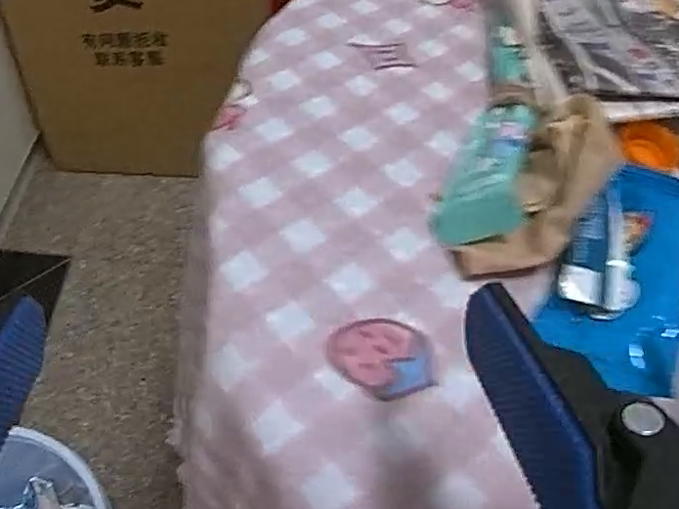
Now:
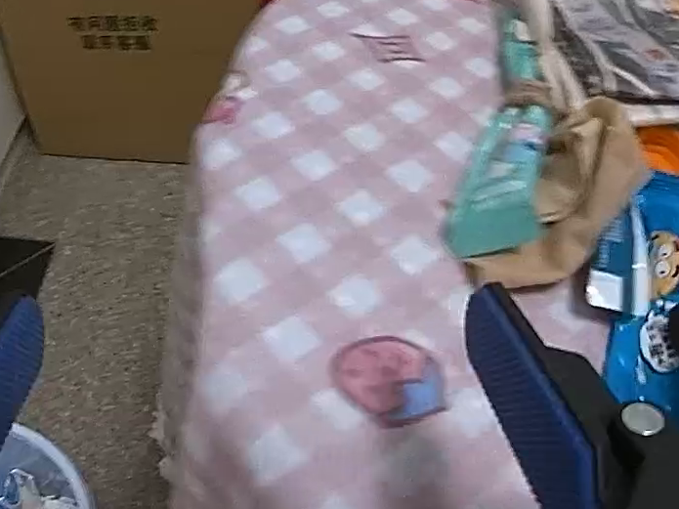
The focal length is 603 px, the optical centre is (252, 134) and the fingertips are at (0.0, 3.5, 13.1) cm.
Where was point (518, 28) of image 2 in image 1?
[505, 33]
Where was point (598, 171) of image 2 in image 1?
[575, 164]
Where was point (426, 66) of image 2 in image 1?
[418, 72]
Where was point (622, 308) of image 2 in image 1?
[598, 302]
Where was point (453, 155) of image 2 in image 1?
[443, 153]
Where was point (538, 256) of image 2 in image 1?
[521, 243]
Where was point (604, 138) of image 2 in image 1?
[582, 133]
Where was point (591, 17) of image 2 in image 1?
[576, 20]
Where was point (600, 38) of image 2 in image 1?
[584, 40]
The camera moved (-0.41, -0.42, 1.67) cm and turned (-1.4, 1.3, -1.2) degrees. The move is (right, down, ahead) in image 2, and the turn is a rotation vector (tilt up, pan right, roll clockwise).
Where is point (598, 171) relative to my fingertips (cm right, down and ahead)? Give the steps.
Same point in image 1: (575, 164)
Lens distortion: too large to triangulate
Estimated depth ≈ 16.4 cm
Right of the camera ≈ 10.7 cm
Down from the camera ≈ 1.2 cm
From the fingertips = (right, down, depth) - fingertips = (10.7, 1.2, 16.4) - (0.0, 3.5, 13.1) = (10.7, -2.3, 3.3) cm
Between the fingers? no
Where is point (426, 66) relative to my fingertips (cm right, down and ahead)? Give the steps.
Same point in image 1: (418, 72)
Lens distortion: small
With the camera's turn undone = (418, 72) rotated by (1.4, -1.3, 1.2) degrees = (405, 61)
Disparity in x = 405 - 426 = -21 px
Pixels from centre = 405 - 252 = 153 px
Depth = (focal length × move right - pixels from centre × move ahead) / disparity = (603 × (-0.41) - 153 × 1.67) / (-21) = (-247.23 - 255.51) / (-21) = -502.74 / (-21) = 23.9 cm
Right of the camera ≈ 7.2 cm
Down from the camera ≈ -2.8 cm
From the fingertips = (right, down, depth) - fingertips = (7.2, -2.8, 23.9) - (0.0, 3.5, 13.1) = (7.2, -6.3, 10.8) cm
Between the fingers? no
